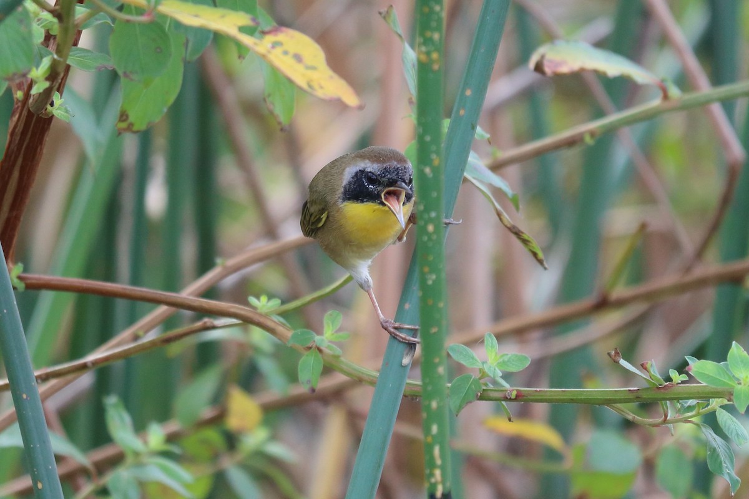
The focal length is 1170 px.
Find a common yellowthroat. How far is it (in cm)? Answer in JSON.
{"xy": [362, 214], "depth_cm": 44.5}
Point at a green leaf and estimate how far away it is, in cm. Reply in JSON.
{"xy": [592, 62], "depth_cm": 39.5}
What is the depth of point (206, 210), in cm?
60.3
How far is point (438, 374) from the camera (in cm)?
28.1
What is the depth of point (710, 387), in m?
0.302
